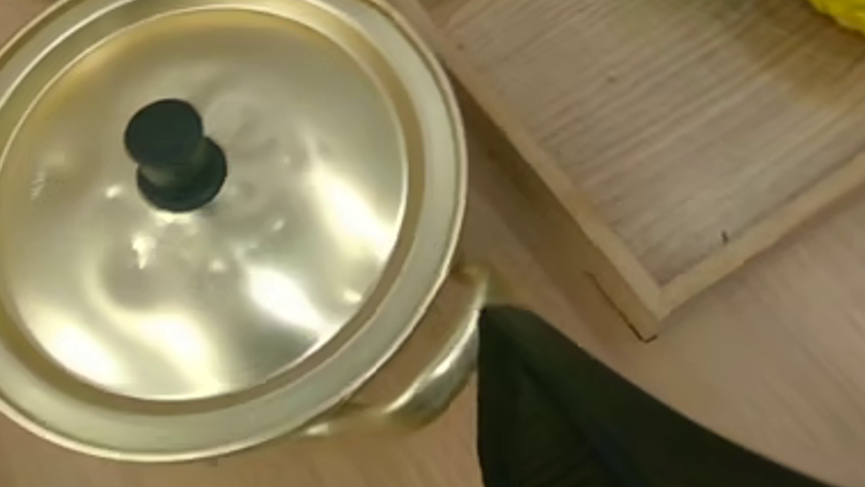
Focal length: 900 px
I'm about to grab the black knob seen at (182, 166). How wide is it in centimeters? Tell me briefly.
Something like 2.2 cm.
